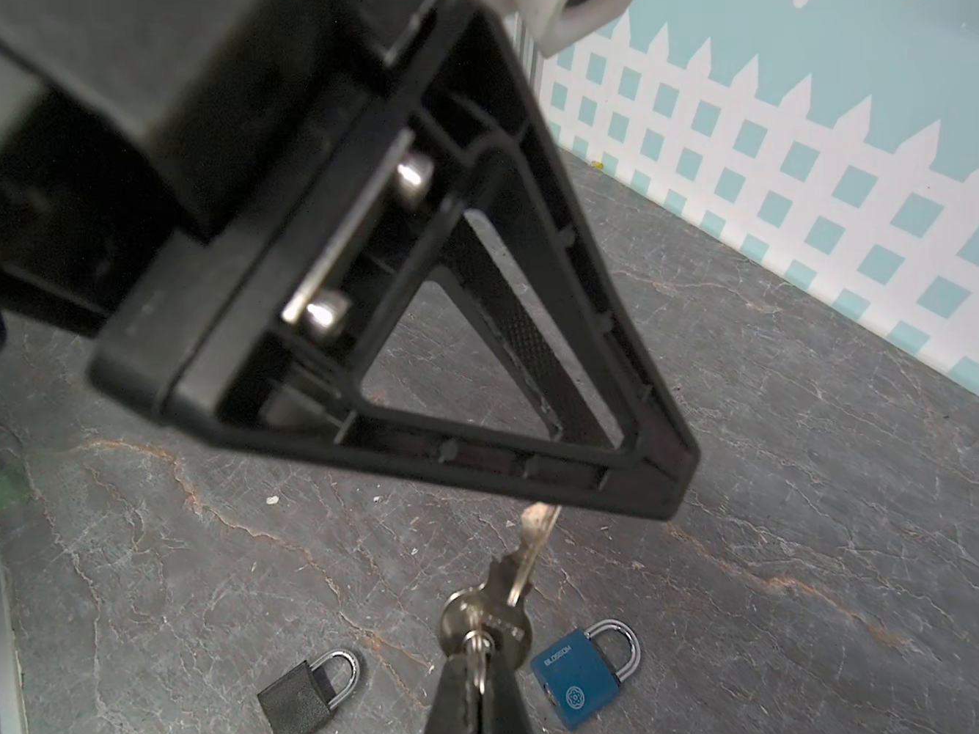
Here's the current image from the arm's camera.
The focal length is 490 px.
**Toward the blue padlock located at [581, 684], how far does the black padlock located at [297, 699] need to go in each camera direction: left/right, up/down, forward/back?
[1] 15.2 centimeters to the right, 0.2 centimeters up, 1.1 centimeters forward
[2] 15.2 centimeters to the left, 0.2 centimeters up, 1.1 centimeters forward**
[1] 15.2 centimeters to the right, 0.2 centimeters up, 1.1 centimeters forward

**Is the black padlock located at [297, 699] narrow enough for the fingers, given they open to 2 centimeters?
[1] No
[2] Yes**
[1] No

